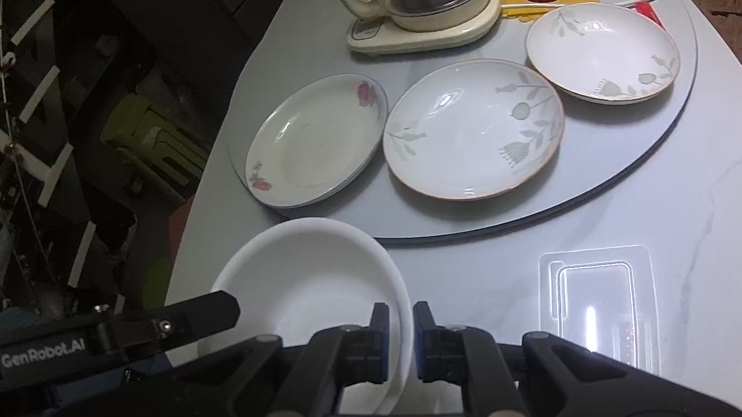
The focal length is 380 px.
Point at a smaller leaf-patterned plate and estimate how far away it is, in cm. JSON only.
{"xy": [602, 53], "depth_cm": 37.8}
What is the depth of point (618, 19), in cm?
36.8
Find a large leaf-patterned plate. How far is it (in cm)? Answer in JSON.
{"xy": [472, 129], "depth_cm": 38.9}
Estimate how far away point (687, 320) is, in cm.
25.1
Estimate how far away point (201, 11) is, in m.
1.24
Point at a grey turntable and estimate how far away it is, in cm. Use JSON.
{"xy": [620, 150], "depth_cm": 32.4}
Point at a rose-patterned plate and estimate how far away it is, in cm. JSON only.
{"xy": [315, 140], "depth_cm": 47.5}
